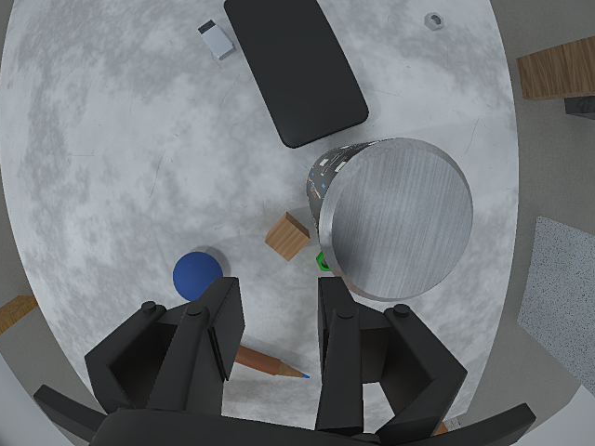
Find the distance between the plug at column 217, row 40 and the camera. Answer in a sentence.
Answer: The depth is 167 mm.
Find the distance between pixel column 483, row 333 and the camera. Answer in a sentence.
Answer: The depth is 254 mm.
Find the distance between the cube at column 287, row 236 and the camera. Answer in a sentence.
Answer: The depth is 193 mm.
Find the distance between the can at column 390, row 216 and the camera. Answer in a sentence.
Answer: The depth is 88 mm.
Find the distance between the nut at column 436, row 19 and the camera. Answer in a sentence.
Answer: The depth is 164 mm.
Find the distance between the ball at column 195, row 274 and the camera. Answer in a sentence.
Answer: The depth is 185 mm.
